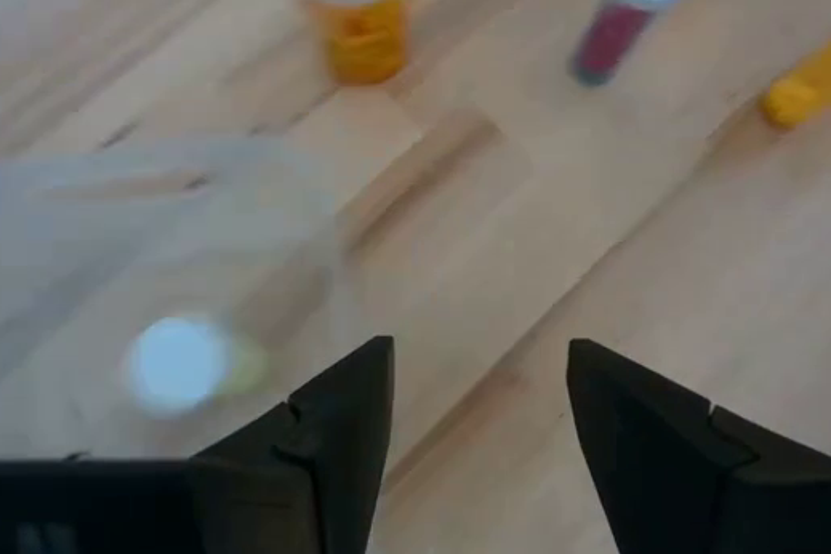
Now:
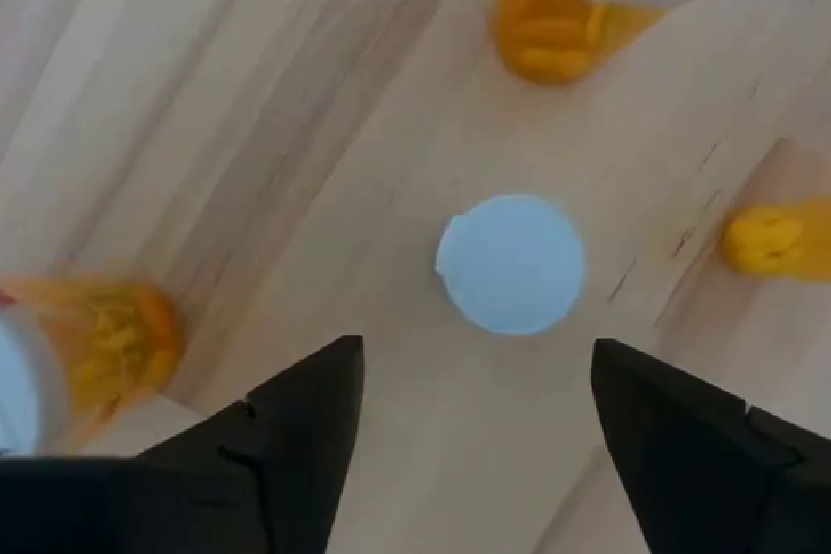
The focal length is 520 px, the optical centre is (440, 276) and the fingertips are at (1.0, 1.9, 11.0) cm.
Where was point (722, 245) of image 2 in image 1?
[763, 107]
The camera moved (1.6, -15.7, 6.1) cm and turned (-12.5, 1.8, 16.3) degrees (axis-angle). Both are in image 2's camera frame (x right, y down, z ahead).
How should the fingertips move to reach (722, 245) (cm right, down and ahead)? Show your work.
In image 1: (763, 107)
Lens distortion: small
Corrected for the turn = (763, 107) rotated by (12.5, -1.8, -16.3) degrees = (696, -119)
Shift in y = -119 - 245 = -364 px
Pixels from centre = -119 - 276 = -395 px
Depth = (focal length * move down - pixels from centre * move ahead) / shift = (520 * (-15.7) - (-395) * 6.1) / (-364) = (-8164 - (-2409.5)) / (-364) = -5754.5 / (-364) = 15.8 cm
Right of the camera = (x - centre x) * depth / focal length = (722 - 440) * 15.8 / 520 = 8.6 cm
Down from the camera = (y - centre y) * depth / focal length = (245 - 276) * 15.8 / 520 = -0.9 cm
Offset = (right, down, depth) - fingertips = (8.6, -0.9, 15.8) - (1.0, 1.9, 11.0) = (7.6, -2.8, 4.8) cm
Between the fingers? no
